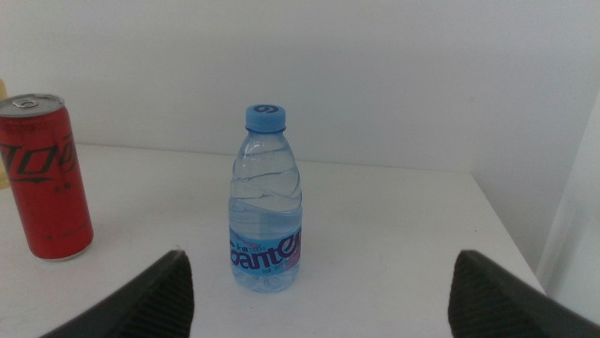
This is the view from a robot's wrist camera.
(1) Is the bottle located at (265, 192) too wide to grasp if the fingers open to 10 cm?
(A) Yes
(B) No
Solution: (B) No
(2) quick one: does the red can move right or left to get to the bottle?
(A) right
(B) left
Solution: (A) right
